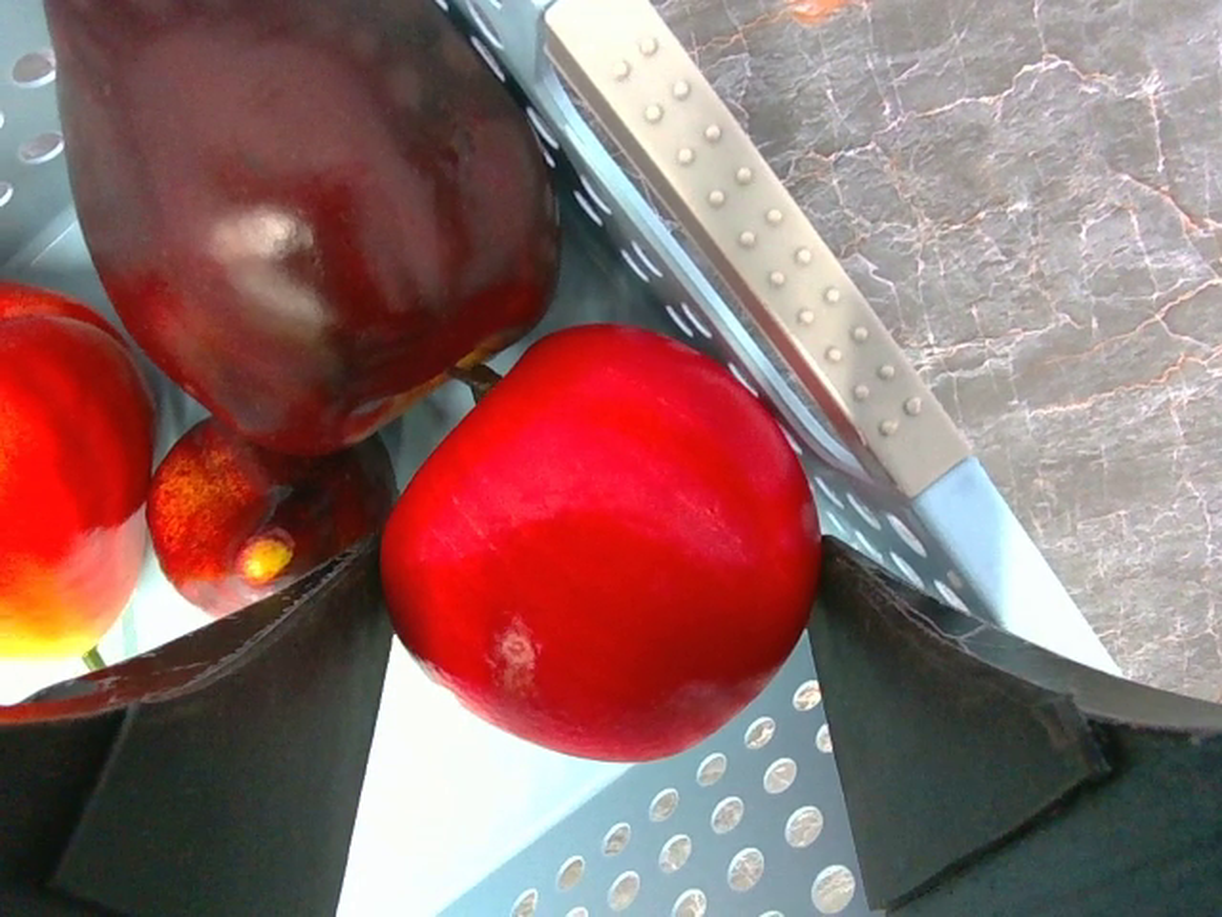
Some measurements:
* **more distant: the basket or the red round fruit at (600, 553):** The basket.
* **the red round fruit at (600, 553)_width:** 6.5 cm.
